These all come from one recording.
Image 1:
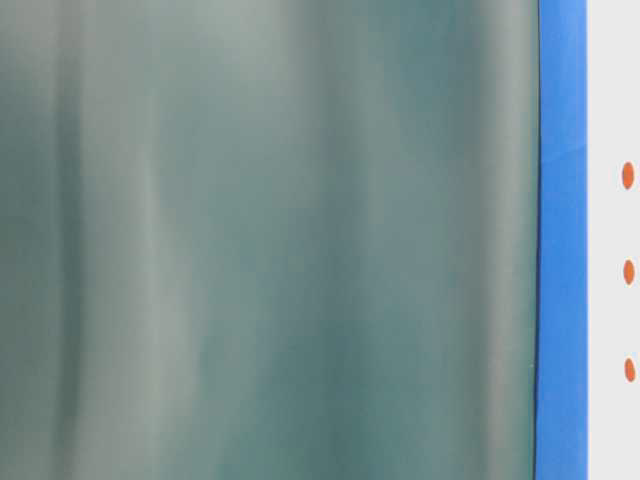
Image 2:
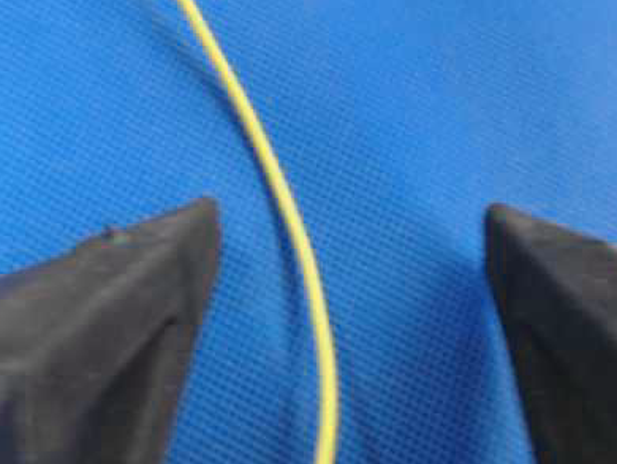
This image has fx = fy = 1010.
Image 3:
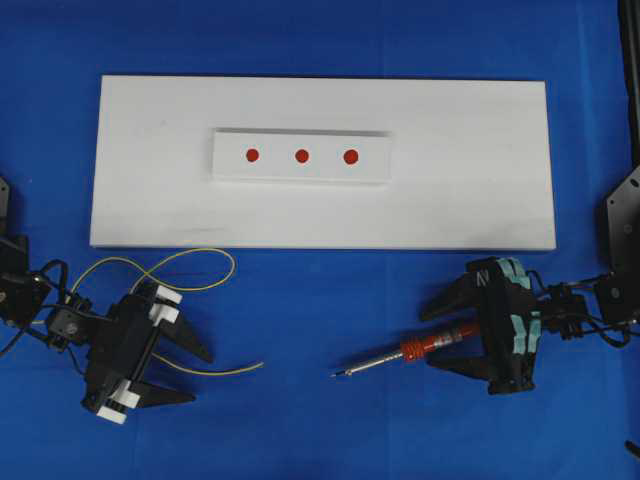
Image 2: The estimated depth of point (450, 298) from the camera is 15.2 cm.
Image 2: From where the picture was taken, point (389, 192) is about 15.7 cm away.
